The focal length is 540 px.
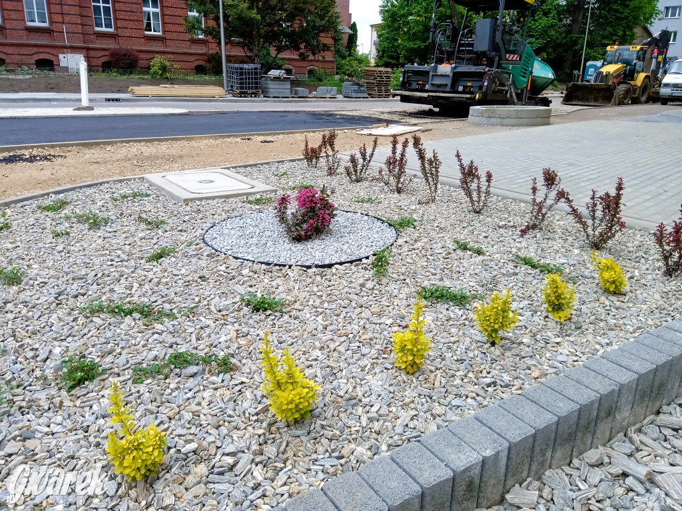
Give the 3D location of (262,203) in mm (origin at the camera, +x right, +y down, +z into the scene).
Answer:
(-910, -595, 6180)

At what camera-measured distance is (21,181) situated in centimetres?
736

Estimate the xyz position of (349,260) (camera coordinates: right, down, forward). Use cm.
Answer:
(7, 4, 444)

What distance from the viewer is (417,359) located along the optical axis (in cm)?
289

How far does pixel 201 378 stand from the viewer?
2.90 metres

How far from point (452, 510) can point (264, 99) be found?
2686cm

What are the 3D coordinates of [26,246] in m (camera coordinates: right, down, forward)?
(-2.78, -0.08, 4.75)

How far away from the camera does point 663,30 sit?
95.1 feet

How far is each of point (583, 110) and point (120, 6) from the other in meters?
26.5

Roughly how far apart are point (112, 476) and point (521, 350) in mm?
2282

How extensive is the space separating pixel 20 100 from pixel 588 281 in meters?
23.6

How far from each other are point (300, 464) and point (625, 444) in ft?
5.31

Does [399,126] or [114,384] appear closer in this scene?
[114,384]

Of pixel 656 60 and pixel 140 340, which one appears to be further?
pixel 656 60

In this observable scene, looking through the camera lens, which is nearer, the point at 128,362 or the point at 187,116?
the point at 128,362

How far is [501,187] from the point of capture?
7.26 m

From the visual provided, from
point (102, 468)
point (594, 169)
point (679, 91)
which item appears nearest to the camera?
point (102, 468)

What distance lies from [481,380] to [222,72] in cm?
3543

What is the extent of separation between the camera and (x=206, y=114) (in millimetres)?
17781

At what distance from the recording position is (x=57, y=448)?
2.39m

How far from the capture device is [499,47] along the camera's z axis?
55.8ft

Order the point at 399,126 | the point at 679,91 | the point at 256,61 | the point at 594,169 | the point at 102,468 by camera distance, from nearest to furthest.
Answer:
the point at 102,468, the point at 594,169, the point at 399,126, the point at 679,91, the point at 256,61

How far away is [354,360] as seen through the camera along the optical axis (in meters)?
3.09
